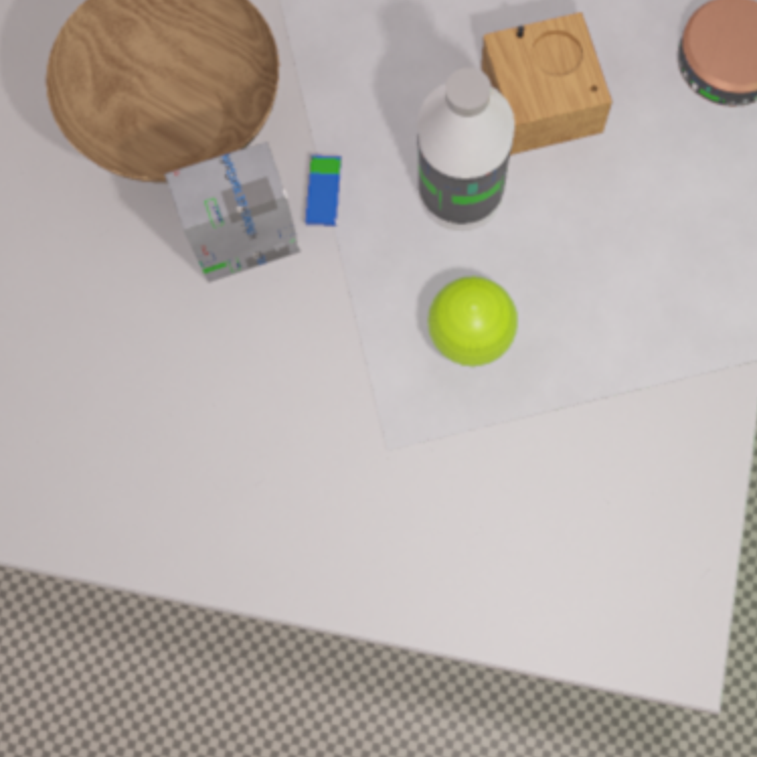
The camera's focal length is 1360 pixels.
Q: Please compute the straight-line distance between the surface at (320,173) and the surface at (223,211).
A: Around 14cm.
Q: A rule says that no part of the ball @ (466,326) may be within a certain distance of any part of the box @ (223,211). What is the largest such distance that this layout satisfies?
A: Around 11cm.
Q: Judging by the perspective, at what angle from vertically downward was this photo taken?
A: Around 14 degrees.
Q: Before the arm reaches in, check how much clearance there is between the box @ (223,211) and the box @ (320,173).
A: Around 1cm.
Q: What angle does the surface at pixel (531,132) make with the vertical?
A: Around 0 degrees.
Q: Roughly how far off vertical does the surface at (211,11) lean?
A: Around 30 degrees.
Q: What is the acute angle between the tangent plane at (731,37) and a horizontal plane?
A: Around 0 degrees.
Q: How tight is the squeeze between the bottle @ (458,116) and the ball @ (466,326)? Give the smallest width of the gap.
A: Around 5cm.
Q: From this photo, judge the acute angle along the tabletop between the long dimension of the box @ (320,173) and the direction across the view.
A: Around 86 degrees.
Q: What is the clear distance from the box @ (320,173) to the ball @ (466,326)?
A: Around 10cm.
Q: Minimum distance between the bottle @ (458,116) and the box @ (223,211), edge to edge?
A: Around 10cm.
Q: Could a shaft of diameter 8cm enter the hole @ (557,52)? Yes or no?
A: No.
